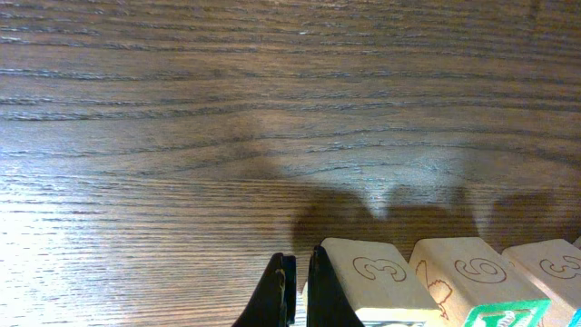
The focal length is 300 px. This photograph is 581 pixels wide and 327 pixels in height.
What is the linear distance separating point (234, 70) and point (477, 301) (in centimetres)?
9.8

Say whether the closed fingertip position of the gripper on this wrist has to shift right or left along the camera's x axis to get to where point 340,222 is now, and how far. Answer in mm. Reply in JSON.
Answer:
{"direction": "right", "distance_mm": 19}

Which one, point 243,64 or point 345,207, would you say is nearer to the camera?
point 243,64

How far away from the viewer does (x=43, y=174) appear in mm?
79

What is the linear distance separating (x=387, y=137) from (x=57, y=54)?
0.296ft

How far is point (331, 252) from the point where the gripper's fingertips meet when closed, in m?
0.016

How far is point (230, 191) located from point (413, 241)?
7.3 cm

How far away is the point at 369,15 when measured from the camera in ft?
0.255

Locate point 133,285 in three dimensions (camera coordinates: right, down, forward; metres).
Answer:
(-0.054, 0.041, 0.100)

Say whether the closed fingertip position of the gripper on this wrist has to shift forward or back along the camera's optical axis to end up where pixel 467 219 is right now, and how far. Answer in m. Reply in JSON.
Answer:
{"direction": "forward", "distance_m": 0.018}

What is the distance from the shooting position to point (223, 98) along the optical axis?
7.9 cm

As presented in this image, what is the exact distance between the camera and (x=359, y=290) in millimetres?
84

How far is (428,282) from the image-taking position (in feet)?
0.339

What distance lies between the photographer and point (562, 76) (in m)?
0.095

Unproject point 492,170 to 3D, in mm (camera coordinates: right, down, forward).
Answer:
(73, 2, 106)

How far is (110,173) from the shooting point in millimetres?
82

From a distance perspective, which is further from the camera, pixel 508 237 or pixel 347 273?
pixel 508 237

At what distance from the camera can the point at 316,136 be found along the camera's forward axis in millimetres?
89

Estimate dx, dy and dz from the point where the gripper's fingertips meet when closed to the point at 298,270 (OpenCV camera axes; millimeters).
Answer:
(4, 6, 14)

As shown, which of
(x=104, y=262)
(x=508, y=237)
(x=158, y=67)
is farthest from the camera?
(x=508, y=237)

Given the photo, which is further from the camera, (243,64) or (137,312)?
(137,312)

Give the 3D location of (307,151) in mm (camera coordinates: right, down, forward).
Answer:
(5, -4, 90)

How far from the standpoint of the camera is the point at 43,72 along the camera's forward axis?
2.74 inches

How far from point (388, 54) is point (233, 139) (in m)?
0.050

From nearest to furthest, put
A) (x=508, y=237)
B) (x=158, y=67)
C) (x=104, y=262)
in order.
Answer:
(x=158, y=67) < (x=104, y=262) < (x=508, y=237)

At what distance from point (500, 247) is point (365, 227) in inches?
2.61

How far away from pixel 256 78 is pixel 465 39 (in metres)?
0.062
